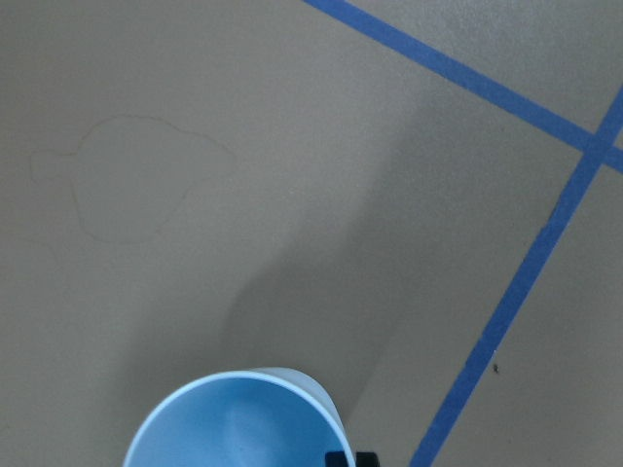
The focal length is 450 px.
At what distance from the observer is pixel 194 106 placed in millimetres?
228

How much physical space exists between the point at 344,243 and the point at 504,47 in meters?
0.12

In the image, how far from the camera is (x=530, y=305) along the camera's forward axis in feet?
0.71

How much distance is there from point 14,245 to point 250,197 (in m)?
0.13

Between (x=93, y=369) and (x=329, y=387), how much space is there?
0.12m

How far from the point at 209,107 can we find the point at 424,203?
118 millimetres

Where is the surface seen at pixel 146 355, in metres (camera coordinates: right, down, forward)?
(-0.084, 0.063, 0.227)

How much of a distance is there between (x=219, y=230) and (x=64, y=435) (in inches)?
5.21

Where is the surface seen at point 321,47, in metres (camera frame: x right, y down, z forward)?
(0.005, -0.093, 0.225)

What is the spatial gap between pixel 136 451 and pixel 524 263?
0.621 ft

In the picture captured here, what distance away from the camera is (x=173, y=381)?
0.743ft

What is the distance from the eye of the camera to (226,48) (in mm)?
228

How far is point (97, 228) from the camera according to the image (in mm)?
230

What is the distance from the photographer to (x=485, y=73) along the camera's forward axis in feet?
0.72

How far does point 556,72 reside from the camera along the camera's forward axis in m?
0.22

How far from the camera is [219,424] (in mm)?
214

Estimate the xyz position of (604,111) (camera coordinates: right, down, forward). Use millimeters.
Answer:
(142, -59, 218)

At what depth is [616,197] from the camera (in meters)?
0.22
